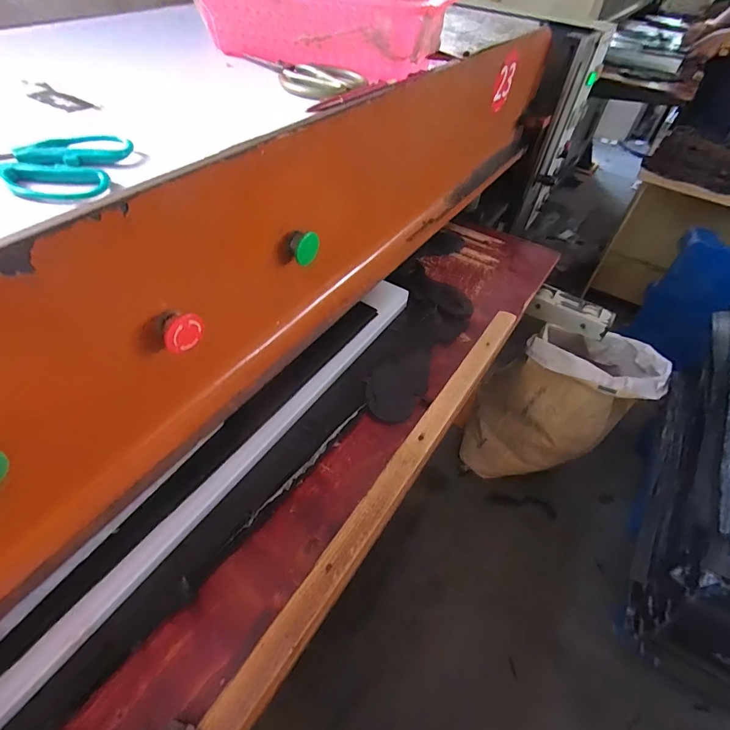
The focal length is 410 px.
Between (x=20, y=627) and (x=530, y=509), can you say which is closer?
(x=20, y=627)

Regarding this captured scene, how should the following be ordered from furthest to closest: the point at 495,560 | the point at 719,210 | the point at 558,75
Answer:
1. the point at 719,210
2. the point at 495,560
3. the point at 558,75

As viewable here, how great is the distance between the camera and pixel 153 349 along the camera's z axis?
1.228 feet

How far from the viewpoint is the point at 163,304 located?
0.36 m

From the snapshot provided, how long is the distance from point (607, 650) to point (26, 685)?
1.43 meters

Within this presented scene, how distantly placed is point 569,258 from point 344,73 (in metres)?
1.94

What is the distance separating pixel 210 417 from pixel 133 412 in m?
0.09

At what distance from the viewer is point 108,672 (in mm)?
395

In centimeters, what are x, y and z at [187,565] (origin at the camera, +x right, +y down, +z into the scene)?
(-19.6, 22.2, 45.3)

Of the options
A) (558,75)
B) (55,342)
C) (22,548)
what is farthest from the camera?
(558,75)

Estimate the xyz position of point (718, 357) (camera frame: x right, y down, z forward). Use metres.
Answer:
(1.034, -0.022, 1.197)

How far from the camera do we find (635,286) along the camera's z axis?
6.286 feet

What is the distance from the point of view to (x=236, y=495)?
50.7 centimetres

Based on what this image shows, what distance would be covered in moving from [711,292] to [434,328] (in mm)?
1336

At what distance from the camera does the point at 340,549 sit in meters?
0.47

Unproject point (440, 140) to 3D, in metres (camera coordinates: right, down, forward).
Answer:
(0.126, -0.372, 0.679)

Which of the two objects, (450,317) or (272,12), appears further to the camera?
(450,317)

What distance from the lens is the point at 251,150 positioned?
0.36 m

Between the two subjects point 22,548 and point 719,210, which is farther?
point 719,210

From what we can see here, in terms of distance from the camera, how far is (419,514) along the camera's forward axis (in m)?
1.38

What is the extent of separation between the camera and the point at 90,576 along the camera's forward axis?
41.0 cm

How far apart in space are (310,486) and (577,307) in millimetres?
668

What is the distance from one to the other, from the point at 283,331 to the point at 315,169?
0.19 meters
